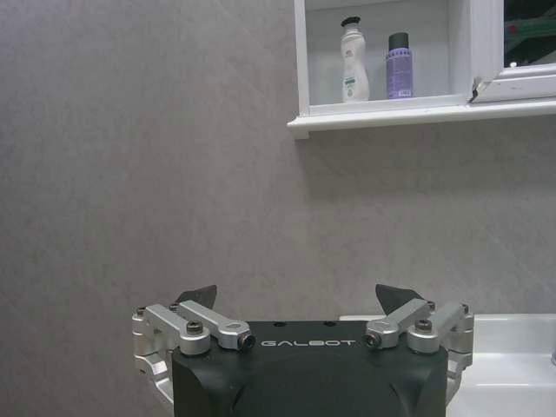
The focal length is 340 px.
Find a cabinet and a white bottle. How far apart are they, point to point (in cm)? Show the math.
Cabinet: pixel (381, 113), depth ≈ 55.5 cm
White bottle: pixel (354, 63), depth ≈ 57.9 cm
Offset in the image plane ≈ 10.0 cm
Depth offset = 57.9 − 55.5 = 2.4 cm
Distance = √(offset in the image plane² + depth offset²) = √(10.0² + 2.4²) = 10.3 cm
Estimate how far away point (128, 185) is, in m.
0.740
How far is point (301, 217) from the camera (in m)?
0.697
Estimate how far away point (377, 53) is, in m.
0.649
